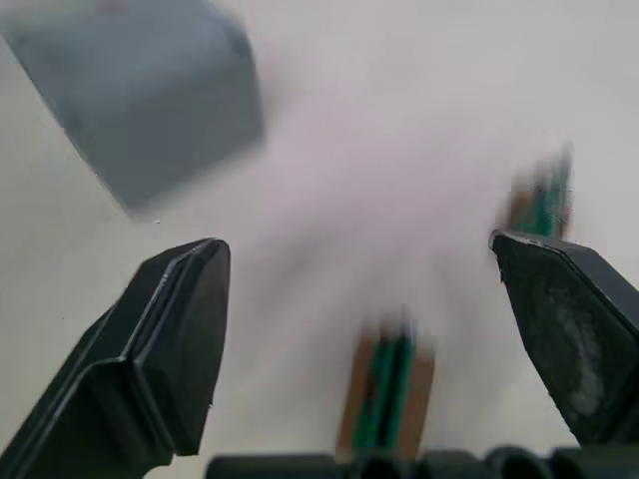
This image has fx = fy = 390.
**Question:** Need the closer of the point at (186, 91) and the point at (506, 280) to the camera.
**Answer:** point at (506, 280)

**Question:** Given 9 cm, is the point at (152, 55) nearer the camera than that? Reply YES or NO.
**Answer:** NO

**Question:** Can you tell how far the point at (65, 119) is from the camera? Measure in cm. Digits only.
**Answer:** 12.7

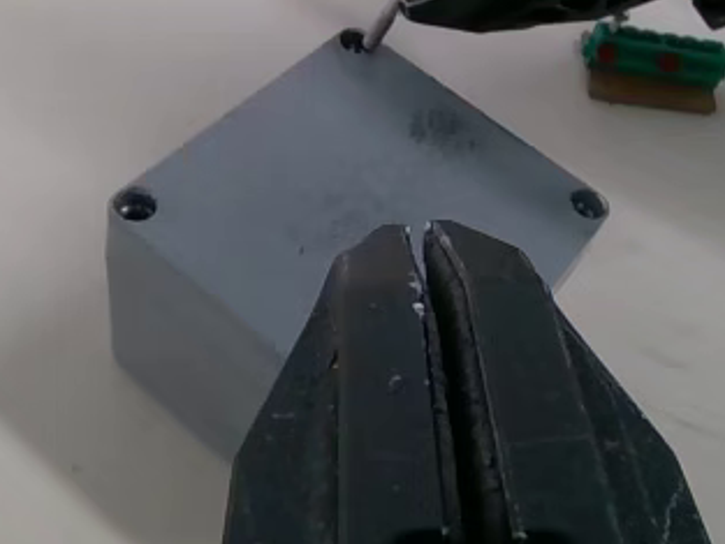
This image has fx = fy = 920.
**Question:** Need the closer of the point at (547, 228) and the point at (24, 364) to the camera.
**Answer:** point at (547, 228)

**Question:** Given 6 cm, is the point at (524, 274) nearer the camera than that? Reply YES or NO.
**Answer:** NO

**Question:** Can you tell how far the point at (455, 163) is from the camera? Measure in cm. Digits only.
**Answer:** 18.1

